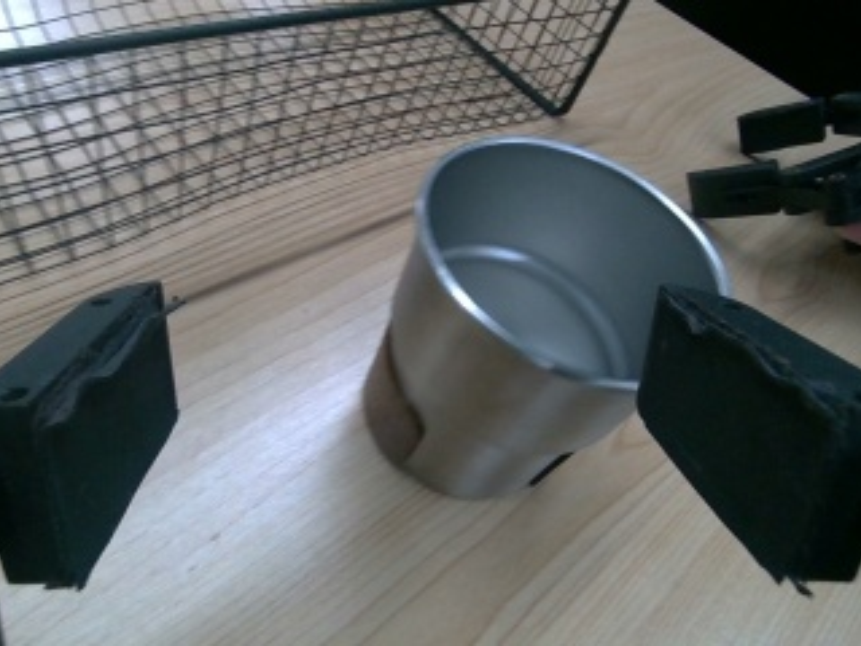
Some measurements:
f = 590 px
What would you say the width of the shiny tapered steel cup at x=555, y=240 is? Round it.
Roughly 6 cm
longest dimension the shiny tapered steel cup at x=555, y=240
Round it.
Roughly 11 cm
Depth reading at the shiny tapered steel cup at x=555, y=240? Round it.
Roughly 18 cm
